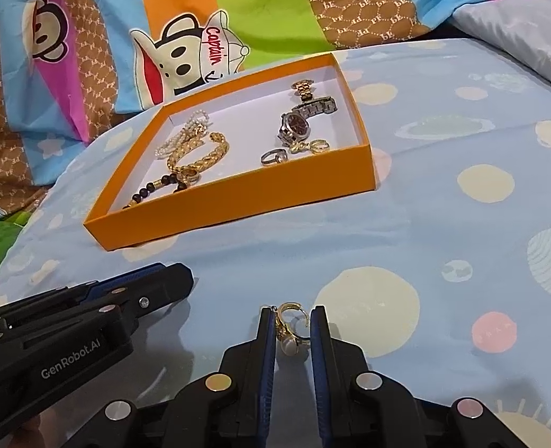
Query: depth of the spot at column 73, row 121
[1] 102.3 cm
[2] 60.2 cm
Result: 2
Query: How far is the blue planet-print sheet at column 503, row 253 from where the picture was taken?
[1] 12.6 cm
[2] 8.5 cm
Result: 1
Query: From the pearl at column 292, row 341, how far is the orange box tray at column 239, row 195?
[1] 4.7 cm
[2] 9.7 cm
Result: 2
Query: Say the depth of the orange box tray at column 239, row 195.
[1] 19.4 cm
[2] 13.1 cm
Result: 1
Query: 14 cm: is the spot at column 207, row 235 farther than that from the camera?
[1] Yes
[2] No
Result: 1
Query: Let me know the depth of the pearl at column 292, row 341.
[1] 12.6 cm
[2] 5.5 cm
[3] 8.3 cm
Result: 1
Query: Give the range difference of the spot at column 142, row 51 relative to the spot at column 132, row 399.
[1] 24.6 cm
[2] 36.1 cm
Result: 2
